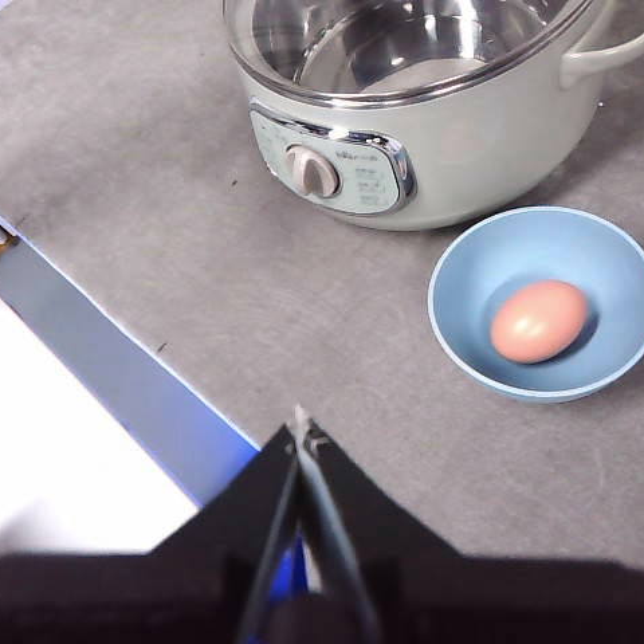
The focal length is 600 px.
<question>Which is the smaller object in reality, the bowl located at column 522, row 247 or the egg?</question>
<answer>The egg</answer>
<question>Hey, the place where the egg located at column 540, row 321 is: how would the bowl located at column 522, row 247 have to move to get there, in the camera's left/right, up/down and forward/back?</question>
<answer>0.00 m to the right, 0.05 m down, 0.03 m back</answer>
